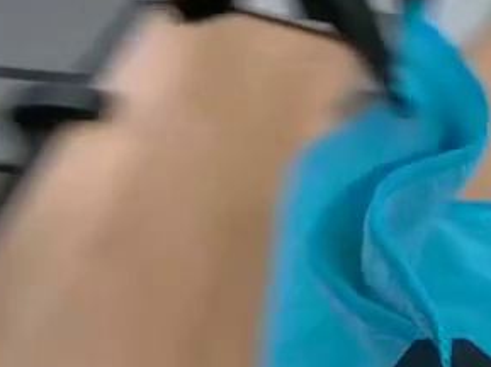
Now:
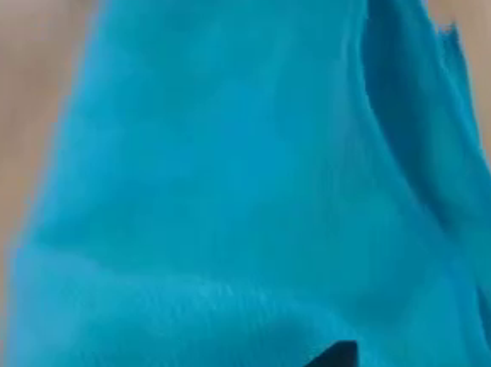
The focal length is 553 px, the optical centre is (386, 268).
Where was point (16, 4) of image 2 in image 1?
[251, 185]
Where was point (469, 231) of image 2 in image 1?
out of view
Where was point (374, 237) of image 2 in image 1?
out of view
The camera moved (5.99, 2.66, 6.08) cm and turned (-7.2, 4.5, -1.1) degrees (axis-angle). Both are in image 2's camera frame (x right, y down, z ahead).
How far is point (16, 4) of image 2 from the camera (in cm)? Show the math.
Match in image 1: (251, 185)
Lens distortion: too large to triangulate
Depth by eye ≈ 23.1 cm
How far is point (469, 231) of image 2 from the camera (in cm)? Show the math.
Match in image 1: out of view, so can't triangulate
Depth by eye ≈ 19.8 cm
